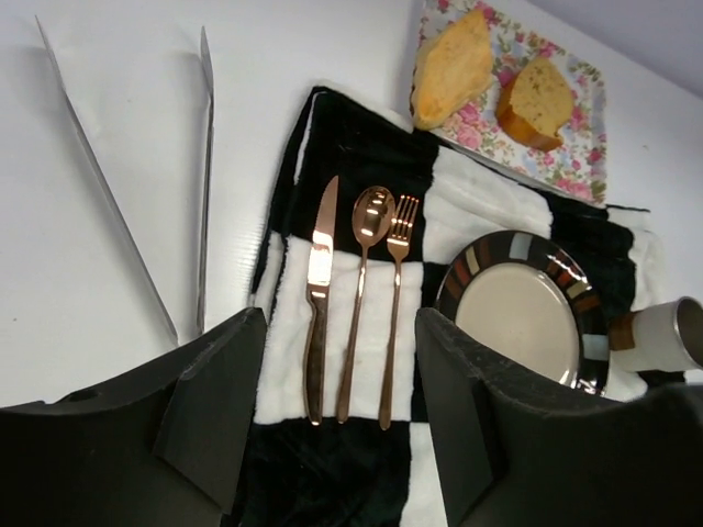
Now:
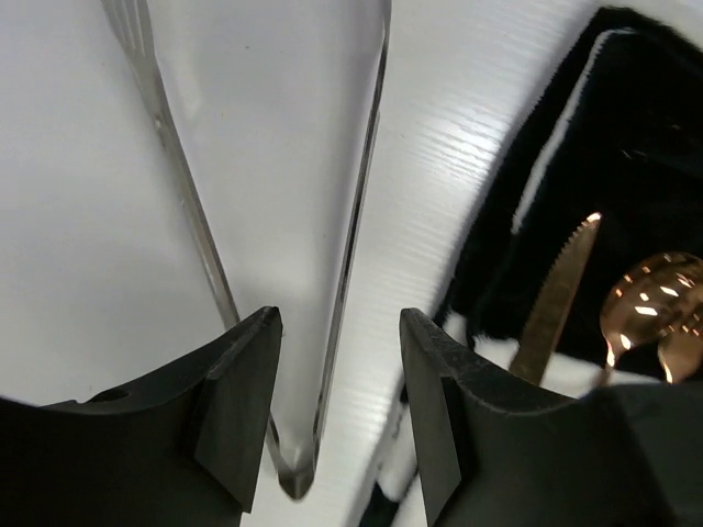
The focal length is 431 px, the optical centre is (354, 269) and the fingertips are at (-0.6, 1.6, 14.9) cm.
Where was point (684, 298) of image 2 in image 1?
[385, 202]
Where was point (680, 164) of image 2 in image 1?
[367, 150]
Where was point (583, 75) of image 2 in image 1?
[311, 110]
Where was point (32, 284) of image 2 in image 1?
out of view
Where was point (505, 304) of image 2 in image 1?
[300, 221]
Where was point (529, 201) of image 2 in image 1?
[300, 168]
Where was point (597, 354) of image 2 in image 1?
[356, 248]
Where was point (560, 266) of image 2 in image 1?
[324, 202]
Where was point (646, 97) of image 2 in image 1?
[341, 120]
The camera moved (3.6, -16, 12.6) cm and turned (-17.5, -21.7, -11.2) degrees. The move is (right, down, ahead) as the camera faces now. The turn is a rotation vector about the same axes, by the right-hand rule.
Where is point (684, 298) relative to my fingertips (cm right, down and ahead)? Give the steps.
Match in image 1: (385, 202)
Lens distortion: small
Corrected for the turn = (385, 202) rotated by (17.5, 21.7, 11.2) degrees = (608, 65)
Shift in y = 65 - 298 = -233 px
Pixels from centre = 65 - 269 = -204 px
Depth = (focal length * move down - pixels from centre * move ahead) / shift = (431 * (-16) - (-204) * 12.6) / (-233) = (-6896 - (-2570.4)) / (-233) = -4325.6 / (-233) = 18.6 cm
Right of the camera: about 14.5 cm
Down from the camera: about 1.2 cm
From the fingertips = (right, down, depth) - fingertips = (14.5, 1.2, 18.6) - (-0.6, 1.6, 14.9) = (15.1, -0.4, 3.7) cm
Is that point where the fingertips would close? no
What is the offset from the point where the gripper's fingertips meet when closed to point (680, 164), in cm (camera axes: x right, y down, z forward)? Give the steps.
Match in image 1: (367, 150)
Lens distortion: small
Corrected for the turn = (367, 150) rotated by (17.5, 21.7, 11.2) degrees = (604, -10)
Shift in y = -10 - 164 = -174 px
Pixels from centre = -10 - 269 = -279 px
Depth = (focal length * move down - pixels from centre * move ahead) / shift = (431 * (-16) - (-279) * 12.6) / (-174) = (-6896 - (-3515.4)) / (-174) = -3380.6 / (-174) = 19.4 cm
Right of the camera: about 14.9 cm
Down from the camera: about -4.8 cm
From the fingertips = (right, down, depth) - fingertips = (14.9, -4.8, 19.4) - (-0.6, 1.6, 14.9) = (15.5, -6.4, 4.5) cm
Is that point where the fingertips would close? no
